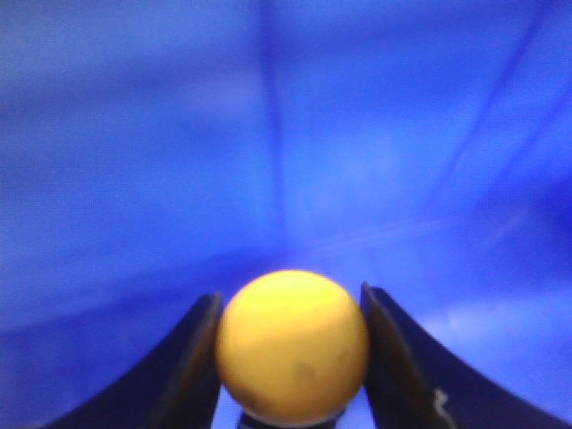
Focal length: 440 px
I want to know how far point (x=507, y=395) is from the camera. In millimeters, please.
roughly 69 millimeters
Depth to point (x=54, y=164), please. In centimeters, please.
roughly 10.9 centimeters
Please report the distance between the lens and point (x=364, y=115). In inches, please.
roughly 4.8 inches
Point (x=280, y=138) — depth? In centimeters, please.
roughly 12.2 centimeters
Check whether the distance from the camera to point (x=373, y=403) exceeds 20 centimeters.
no
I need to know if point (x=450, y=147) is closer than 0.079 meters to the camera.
no
